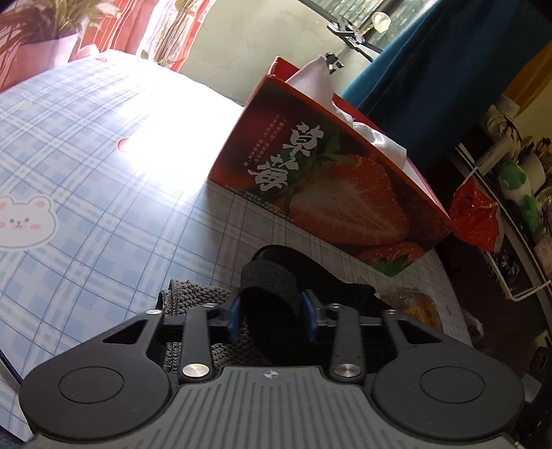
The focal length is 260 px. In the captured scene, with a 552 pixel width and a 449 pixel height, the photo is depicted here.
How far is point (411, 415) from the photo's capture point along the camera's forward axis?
0.129 ft

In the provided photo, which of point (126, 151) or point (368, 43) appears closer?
point (126, 151)

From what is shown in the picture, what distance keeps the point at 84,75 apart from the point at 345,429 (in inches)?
18.33

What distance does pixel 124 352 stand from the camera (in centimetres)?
6.1

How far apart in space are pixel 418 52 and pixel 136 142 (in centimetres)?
56.9

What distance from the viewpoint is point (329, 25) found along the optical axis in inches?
45.60

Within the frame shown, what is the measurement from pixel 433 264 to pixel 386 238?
1.118ft

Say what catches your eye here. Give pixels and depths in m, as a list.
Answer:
- grey knitted cloth (197, 297): 0.156 m

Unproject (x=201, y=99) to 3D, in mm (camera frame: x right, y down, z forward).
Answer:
(-122, -233, 399)

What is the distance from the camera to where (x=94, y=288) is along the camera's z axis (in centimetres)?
13.8

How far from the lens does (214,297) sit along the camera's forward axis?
0.163m

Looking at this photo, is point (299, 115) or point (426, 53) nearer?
point (299, 115)

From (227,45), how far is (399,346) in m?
2.096

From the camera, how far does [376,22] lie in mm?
1463

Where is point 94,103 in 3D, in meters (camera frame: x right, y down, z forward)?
(-0.222, -0.161, 0.235)

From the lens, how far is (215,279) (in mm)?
199

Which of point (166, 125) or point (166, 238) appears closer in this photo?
point (166, 238)

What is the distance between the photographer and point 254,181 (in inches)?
10.47
